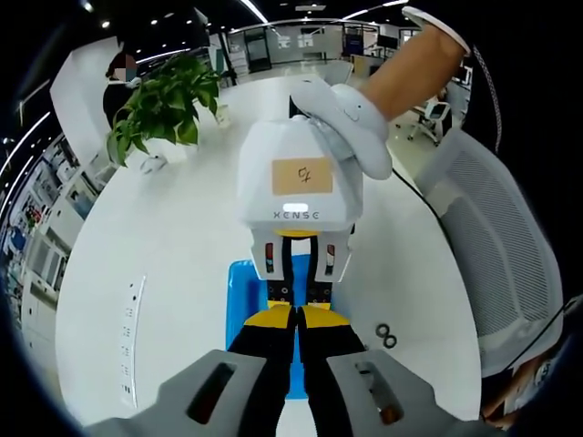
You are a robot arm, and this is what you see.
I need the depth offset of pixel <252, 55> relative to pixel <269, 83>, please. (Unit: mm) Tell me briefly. Pixel <252, 55> is 3236 millimeters farther back.
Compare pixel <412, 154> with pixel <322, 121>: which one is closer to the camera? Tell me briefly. That would be pixel <322, 121>.
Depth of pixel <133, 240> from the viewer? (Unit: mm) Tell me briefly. Roughly 342 millimeters from the viewpoint.
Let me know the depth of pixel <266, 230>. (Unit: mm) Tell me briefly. Somewhere near 154 millimeters.
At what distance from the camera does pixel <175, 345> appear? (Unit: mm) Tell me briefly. Roughly 203 millimeters from the viewpoint.
